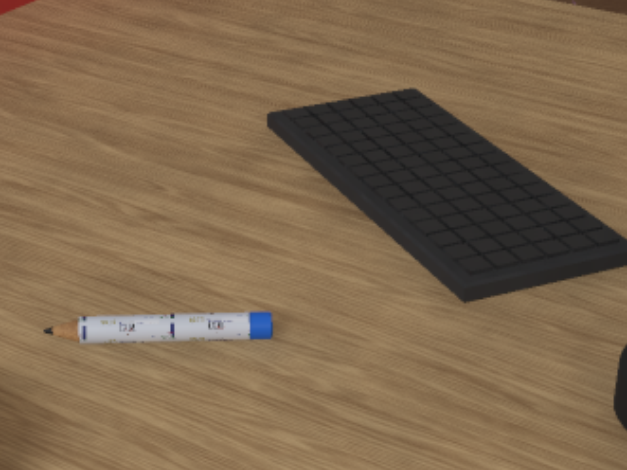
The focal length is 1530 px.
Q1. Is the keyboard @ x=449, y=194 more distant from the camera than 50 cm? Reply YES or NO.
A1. YES

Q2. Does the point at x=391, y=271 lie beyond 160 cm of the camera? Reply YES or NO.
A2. NO

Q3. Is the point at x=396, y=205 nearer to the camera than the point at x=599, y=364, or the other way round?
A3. Closer: the point at x=599, y=364

